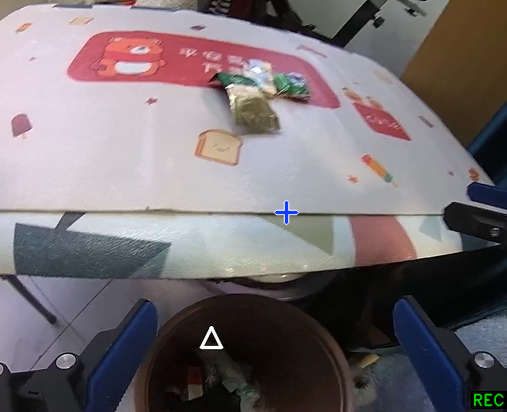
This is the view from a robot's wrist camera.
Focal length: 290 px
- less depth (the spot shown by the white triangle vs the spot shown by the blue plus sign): the spot shown by the blue plus sign
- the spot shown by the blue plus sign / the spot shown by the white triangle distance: 0.31 metres
